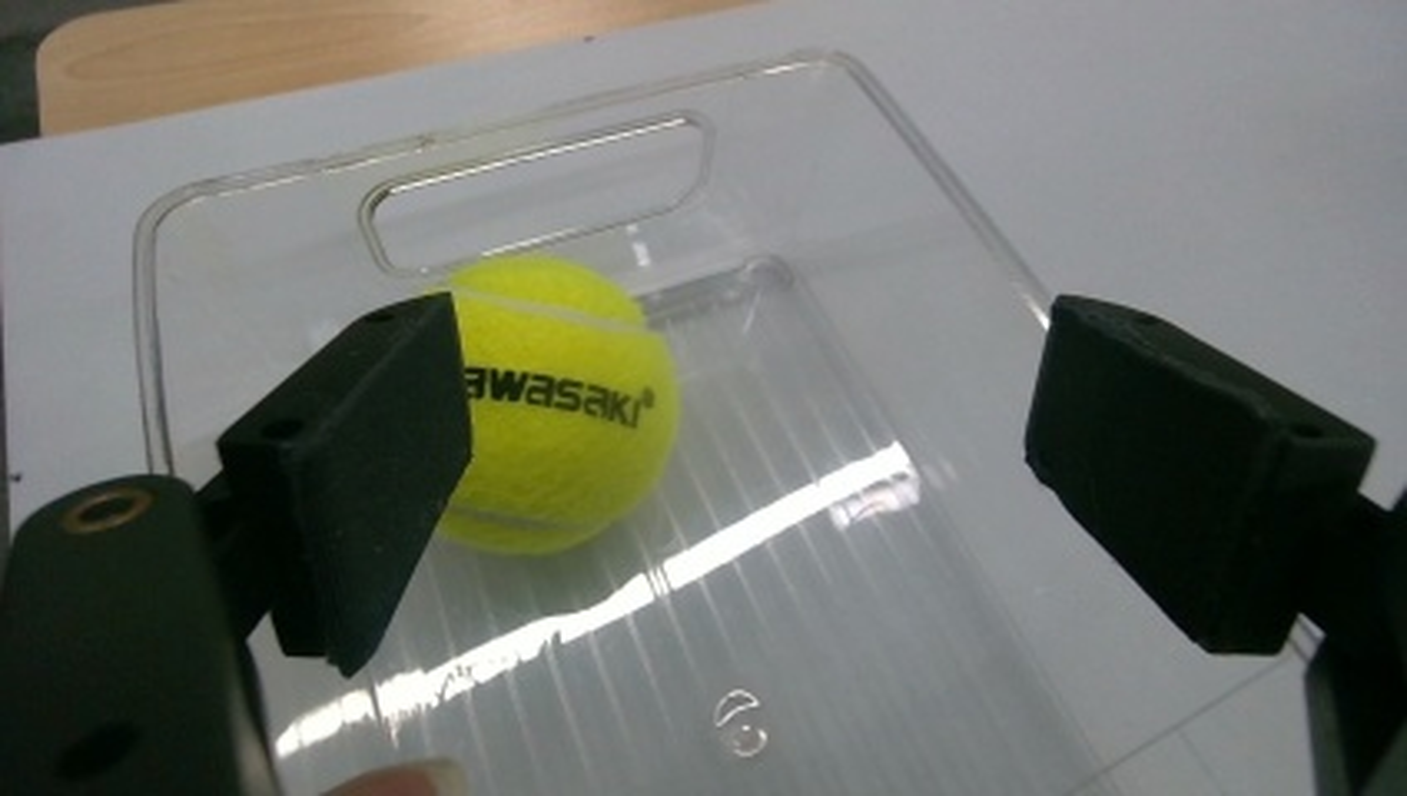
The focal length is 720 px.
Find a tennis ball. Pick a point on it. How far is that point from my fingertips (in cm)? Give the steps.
Where the fingertips would meet: pixel (735, 367), depth ≈ 10.8 cm
Tennis ball: pixel (569, 363), depth ≈ 13.7 cm
Forward = object depth − fingertip depth = 13.7 − 10.8 = 2.9 cm
Right of the fingertips ≈ -3.0 cm
Down from the fingertips ≈ -0.2 cm
Straight-line distance = √(forward² + right² + down²) = √(2.9² + (-3.0)² + (-0.2)²) = 4.2 cm
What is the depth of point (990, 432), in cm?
21.4
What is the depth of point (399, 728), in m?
0.161
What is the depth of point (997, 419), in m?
0.216
